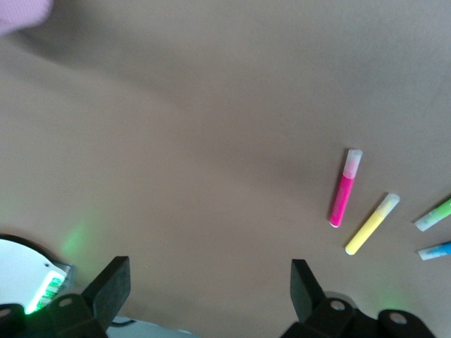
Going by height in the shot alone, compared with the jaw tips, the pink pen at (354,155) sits higher.
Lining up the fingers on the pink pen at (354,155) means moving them 16 cm to the right and 7 cm up.
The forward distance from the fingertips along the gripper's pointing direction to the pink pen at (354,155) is 16 cm.
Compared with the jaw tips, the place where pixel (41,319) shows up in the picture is lower.
